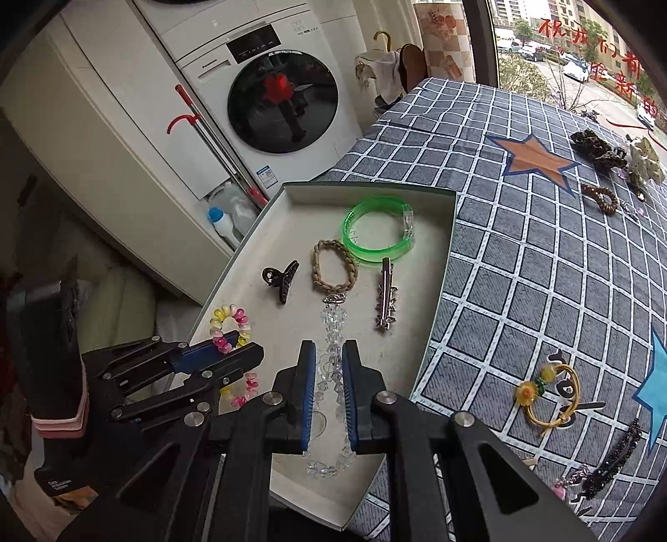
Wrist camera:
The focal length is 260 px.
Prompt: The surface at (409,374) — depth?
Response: 17.8 cm

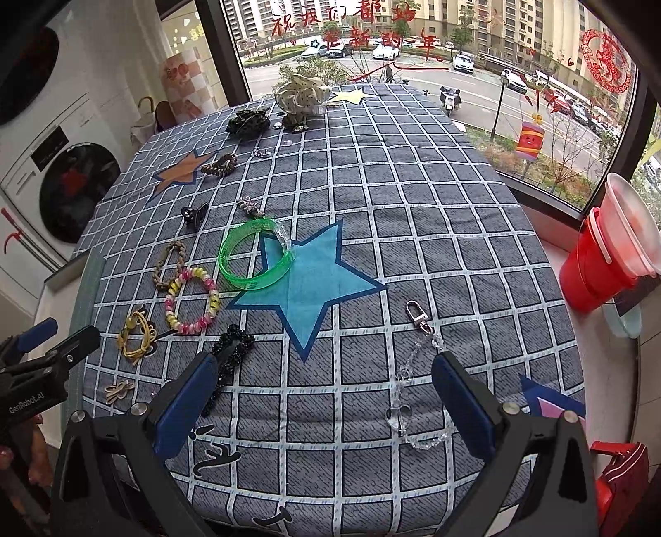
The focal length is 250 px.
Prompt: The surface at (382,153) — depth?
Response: 30.6 cm

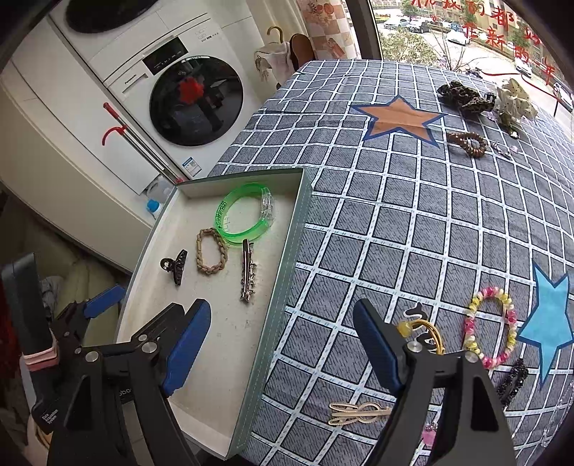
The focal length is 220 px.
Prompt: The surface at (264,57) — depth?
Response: 76.1 cm

